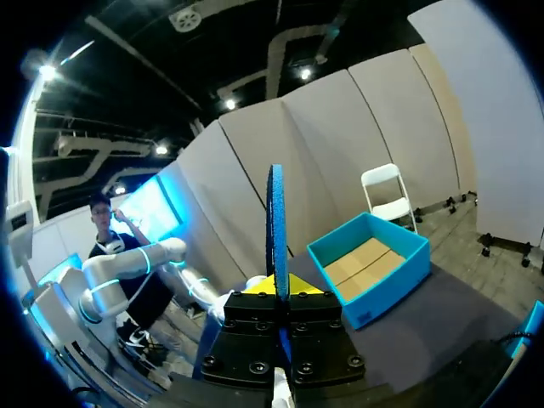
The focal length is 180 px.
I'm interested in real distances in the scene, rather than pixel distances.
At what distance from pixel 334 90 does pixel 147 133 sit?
574.1 cm

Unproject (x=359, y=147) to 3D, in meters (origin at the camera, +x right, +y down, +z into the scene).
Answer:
(0.782, -0.641, 1.669)

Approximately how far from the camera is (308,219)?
183.6 centimetres

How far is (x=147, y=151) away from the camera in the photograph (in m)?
4.652

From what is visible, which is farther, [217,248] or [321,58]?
[321,58]

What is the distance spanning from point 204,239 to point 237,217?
1.948 ft

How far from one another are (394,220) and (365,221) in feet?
4.753

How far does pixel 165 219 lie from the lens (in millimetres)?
1716

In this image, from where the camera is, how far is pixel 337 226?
6.615 feet

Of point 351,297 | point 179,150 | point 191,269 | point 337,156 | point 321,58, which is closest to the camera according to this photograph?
point 351,297

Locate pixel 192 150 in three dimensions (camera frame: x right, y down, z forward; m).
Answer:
(-0.956, -0.619, 1.632)

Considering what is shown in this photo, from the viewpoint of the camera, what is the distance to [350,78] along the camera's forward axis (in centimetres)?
139.2

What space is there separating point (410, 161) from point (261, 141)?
5.200 feet

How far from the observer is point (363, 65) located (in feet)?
4.178

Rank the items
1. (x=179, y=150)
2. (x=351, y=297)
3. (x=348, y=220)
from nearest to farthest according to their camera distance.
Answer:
(x=351, y=297) < (x=348, y=220) < (x=179, y=150)

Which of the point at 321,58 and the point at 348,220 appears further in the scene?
the point at 321,58

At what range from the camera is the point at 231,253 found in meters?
2.085

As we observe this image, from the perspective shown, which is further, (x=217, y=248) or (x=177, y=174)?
(x=217, y=248)

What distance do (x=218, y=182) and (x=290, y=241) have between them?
3.069ft

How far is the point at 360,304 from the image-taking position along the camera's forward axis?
0.370 metres

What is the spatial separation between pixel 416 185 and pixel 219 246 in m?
2.433

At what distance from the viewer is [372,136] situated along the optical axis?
5.193ft

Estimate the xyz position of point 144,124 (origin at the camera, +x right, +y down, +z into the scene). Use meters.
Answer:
(-4.197, -2.557, 3.739)
